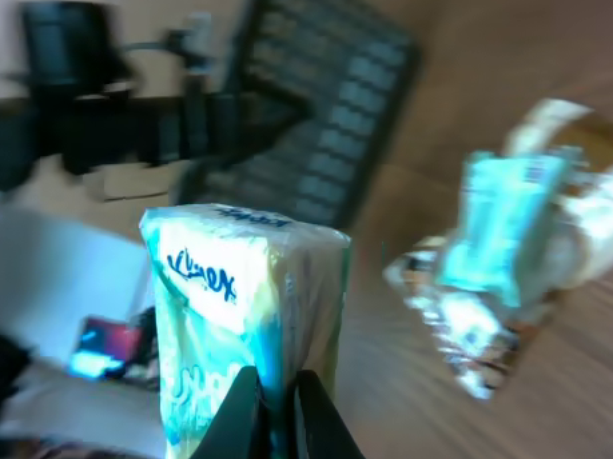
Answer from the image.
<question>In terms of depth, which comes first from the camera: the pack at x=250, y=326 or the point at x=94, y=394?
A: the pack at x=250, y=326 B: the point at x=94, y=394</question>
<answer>A</answer>
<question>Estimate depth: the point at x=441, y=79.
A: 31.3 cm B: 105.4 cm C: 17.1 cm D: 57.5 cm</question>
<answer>D</answer>
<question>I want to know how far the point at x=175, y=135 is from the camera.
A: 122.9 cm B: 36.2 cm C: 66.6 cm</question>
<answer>B</answer>
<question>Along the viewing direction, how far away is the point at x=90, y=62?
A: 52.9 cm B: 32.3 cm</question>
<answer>B</answer>
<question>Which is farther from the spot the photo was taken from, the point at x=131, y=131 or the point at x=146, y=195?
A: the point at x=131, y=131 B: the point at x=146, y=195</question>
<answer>B</answer>
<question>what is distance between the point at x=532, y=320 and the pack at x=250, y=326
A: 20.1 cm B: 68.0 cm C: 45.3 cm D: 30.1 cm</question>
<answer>D</answer>
